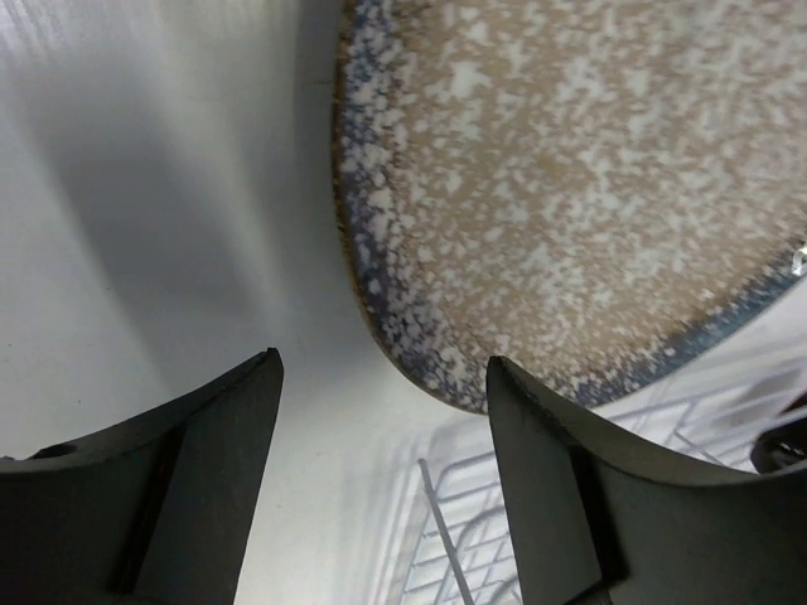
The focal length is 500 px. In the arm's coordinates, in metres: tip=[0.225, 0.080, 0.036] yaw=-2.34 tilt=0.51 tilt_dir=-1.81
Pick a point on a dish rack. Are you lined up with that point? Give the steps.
Dish rack: pixel (708, 412)
Spot straight below the gripper: (347, 310)
Error right in the picture ≈ 0.275 m
Error up in the picture ≈ -0.178 m
Picture right, in the arm's axes = (cos(yaw), sin(yaw)) = (cos(-2.34), sin(-2.34)) = (-0.696, -0.718)
Picture up, in the arm's axes = (-sin(yaw), cos(yaw)) = (0.718, -0.696)
Move = error right * picture right + error up * picture up = 0.275 * (-0.696, -0.718) + (-0.178) * (0.718, -0.696) = (-0.319, -0.074) m
Target = tip + move = (0.225, 0.080) + (-0.319, -0.074) = (-0.094, 0.006) m
Distance to move = sqrt((-0.319)^2 + (-0.074)^2) = 0.327 m
Lined up (within 0.02 m)? 0.327 >= 0.02, so no
